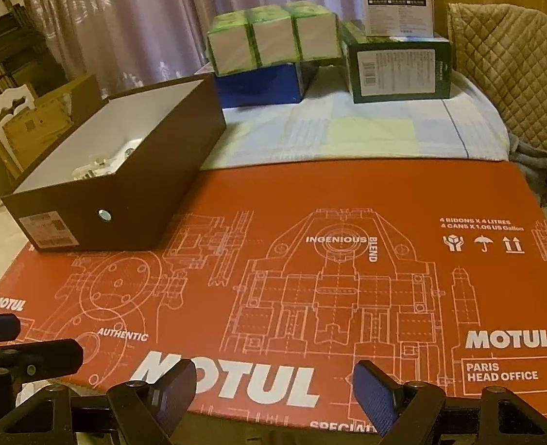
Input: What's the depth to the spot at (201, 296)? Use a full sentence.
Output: From the viewpoint of this photo, the spot at (201, 296) is 37.2 centimeters away.
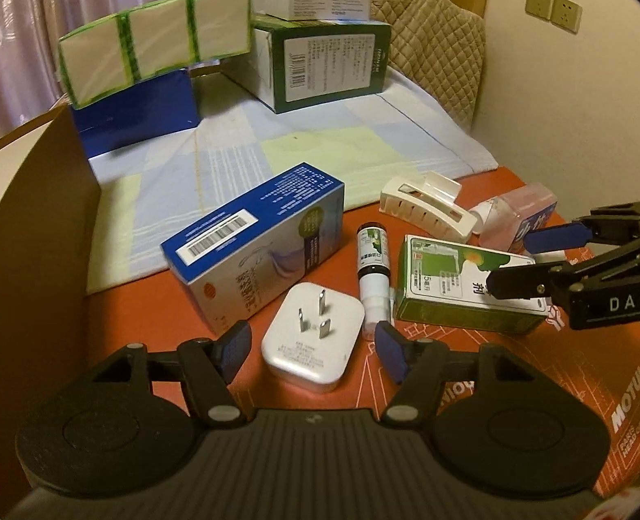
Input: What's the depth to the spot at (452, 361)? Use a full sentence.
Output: From the viewpoint of this photo, the spot at (452, 361) is 8.8 centimeters away.
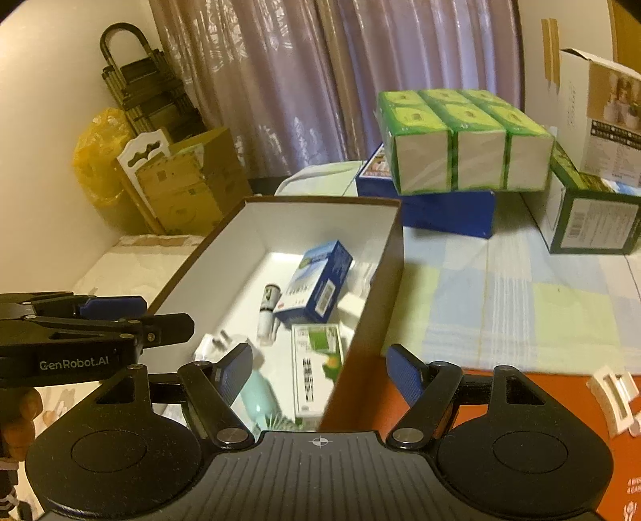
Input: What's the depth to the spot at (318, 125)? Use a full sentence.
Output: From the viewpoint of this photo, the spot at (318, 125) is 147.7 centimeters away.
